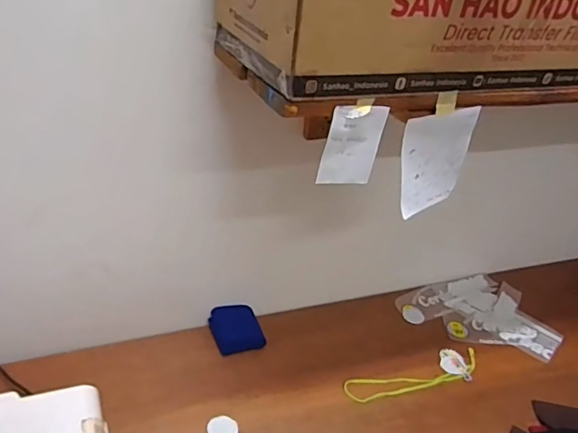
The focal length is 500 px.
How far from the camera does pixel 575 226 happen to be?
5.058ft

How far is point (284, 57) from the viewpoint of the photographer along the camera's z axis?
58.8 cm

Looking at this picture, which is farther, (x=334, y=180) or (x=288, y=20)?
(x=334, y=180)

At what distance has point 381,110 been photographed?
654 mm

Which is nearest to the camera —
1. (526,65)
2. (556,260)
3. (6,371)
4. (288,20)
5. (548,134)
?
(288,20)

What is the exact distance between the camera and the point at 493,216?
1418mm

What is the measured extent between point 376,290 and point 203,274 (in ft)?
1.571

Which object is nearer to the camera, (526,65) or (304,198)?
(526,65)

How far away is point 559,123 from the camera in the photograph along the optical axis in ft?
4.300

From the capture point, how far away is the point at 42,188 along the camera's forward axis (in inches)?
38.11

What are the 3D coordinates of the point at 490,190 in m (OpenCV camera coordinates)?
(0.527, -0.061, 1.371)

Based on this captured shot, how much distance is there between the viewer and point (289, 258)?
117.9 cm

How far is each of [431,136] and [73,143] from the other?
0.664 metres

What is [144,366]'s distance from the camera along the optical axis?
1072 millimetres

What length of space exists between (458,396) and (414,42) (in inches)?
31.19

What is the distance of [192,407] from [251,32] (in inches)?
28.57

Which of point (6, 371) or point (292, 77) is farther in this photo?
point (6, 371)

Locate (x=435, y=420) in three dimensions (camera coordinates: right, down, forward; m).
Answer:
(0.303, 0.427, 1.028)

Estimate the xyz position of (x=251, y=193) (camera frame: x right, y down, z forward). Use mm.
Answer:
(-85, -45, 1109)

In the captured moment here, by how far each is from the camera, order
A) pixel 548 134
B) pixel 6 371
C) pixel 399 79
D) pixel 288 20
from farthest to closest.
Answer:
1. pixel 548 134
2. pixel 6 371
3. pixel 399 79
4. pixel 288 20

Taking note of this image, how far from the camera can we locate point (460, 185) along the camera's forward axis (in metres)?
1.350

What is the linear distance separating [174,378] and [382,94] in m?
0.744

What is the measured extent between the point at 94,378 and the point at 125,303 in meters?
0.176
